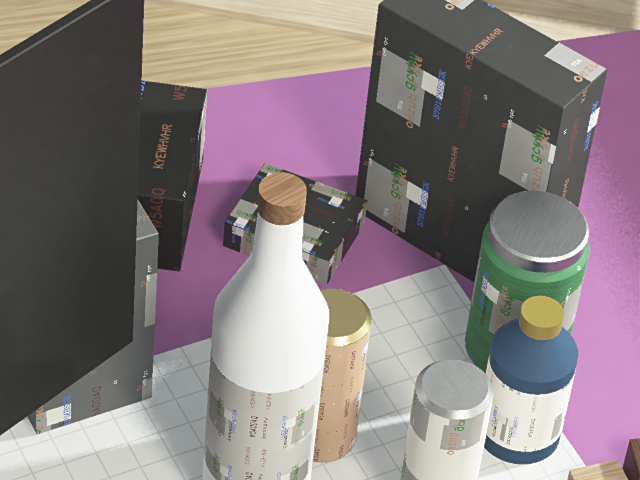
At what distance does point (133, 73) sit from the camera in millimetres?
1566

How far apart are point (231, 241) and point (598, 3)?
130.9 cm

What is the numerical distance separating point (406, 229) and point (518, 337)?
228 millimetres

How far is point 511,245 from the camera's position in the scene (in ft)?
5.916

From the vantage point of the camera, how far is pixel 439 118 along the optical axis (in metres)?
1.883

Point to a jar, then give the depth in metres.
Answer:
(526,264), 1.801 metres

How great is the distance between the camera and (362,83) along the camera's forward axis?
6.933 feet

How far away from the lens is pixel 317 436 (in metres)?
1.803

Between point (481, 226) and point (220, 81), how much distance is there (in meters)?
1.155

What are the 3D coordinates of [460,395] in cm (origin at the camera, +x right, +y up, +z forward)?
(9.4, -10.4, 170.5)

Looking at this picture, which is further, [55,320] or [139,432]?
[139,432]

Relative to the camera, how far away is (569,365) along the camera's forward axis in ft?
5.857

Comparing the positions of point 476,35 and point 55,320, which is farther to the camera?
point 476,35

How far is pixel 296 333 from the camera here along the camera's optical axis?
5.400 ft

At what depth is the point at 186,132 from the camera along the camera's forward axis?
1.943 meters

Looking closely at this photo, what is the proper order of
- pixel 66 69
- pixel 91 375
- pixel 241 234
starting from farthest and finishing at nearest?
pixel 241 234 > pixel 91 375 > pixel 66 69

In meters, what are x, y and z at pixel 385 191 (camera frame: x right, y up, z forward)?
(0.051, 0.038, 1.971)

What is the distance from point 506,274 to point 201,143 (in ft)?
1.004
